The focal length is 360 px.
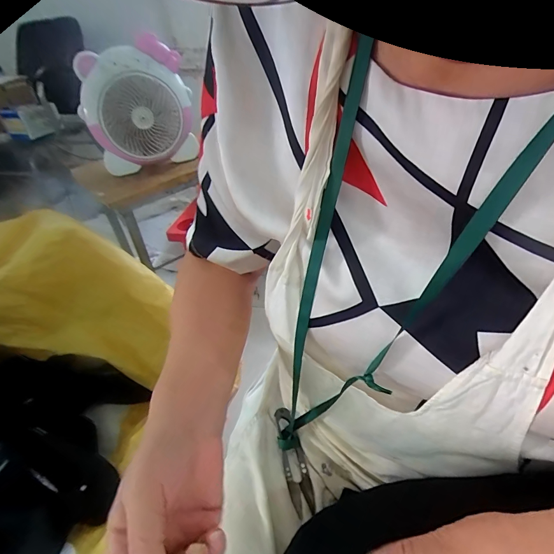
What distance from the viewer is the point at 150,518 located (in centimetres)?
22.3

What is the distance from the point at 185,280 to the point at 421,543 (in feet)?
0.948

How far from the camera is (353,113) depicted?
190 mm

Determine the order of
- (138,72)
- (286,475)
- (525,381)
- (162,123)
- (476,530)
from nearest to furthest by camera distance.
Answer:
(525,381) < (476,530) < (286,475) < (138,72) < (162,123)

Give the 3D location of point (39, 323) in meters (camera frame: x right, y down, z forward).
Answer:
(-0.531, 0.103, 0.797)

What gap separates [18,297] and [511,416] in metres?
0.890

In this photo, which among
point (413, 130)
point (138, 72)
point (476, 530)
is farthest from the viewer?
point (138, 72)

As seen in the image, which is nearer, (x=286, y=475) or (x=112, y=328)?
(x=286, y=475)

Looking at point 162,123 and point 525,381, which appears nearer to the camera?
point 525,381

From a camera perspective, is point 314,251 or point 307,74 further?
point 314,251

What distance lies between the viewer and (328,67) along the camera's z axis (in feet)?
0.619

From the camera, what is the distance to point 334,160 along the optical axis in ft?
0.676

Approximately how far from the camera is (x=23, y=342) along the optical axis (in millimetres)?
798

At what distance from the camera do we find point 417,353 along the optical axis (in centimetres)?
22.8

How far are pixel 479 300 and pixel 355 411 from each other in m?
0.152

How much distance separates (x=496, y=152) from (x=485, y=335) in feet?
0.334

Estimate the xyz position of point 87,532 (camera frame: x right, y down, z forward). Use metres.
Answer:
(-0.360, 0.486, 0.679)

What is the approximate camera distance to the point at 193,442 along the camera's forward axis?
26.3cm

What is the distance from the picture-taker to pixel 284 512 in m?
0.342

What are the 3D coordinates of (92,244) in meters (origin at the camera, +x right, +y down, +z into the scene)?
(-0.434, -0.077, 0.838)

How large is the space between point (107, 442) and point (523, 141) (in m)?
1.037

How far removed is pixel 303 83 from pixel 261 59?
0.040 metres

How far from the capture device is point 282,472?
1.197ft
